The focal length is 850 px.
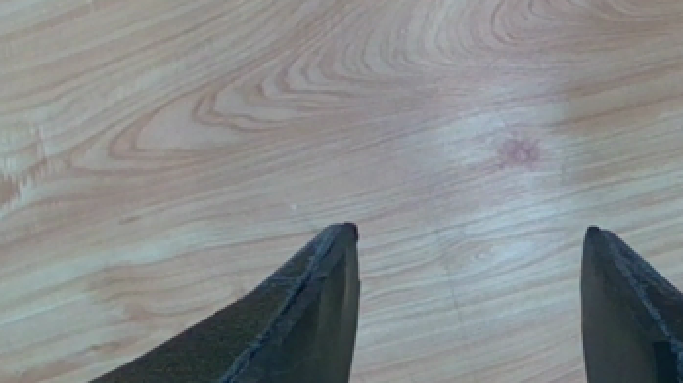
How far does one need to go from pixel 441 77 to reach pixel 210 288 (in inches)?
5.33

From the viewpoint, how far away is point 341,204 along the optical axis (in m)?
0.347

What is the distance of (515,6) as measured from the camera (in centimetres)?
30.9

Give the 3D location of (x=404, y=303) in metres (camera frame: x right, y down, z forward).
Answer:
(0.027, 0.045, 0.346)

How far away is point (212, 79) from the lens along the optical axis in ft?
1.168

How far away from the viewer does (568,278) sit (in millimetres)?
321

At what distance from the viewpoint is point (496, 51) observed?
31.5 cm

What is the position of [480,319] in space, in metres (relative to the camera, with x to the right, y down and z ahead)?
(0.056, 0.051, 0.336)

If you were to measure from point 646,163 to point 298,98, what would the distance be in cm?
14.0

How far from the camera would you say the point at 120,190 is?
1.245 ft

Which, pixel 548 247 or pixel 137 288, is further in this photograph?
pixel 137 288

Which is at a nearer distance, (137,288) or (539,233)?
(539,233)

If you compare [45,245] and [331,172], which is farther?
[45,245]

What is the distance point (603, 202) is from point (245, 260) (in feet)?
0.494

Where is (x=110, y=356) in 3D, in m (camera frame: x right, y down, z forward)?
(-0.099, 0.072, 0.397)

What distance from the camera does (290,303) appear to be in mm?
108

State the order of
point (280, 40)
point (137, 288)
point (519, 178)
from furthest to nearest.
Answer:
point (137, 288)
point (280, 40)
point (519, 178)

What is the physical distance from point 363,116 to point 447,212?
5.1 centimetres

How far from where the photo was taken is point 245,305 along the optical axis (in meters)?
0.109

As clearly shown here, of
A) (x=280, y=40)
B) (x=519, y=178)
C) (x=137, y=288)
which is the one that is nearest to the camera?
(x=519, y=178)

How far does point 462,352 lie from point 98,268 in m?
0.164

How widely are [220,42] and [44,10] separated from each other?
0.267 ft

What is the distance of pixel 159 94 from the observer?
365 millimetres
